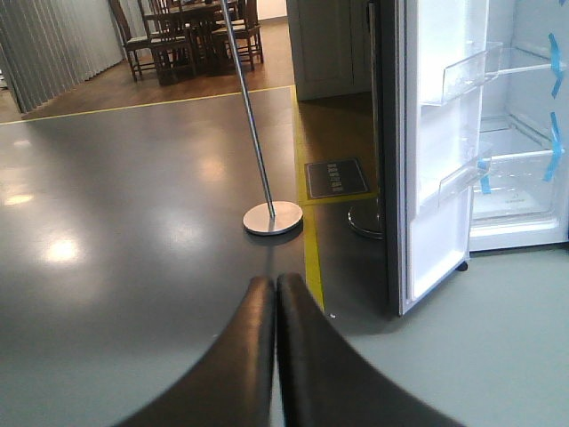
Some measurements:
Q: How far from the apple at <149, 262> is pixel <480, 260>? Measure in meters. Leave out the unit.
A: no apple in this image
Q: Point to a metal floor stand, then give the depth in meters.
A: <272, 217>, 1.95 metres
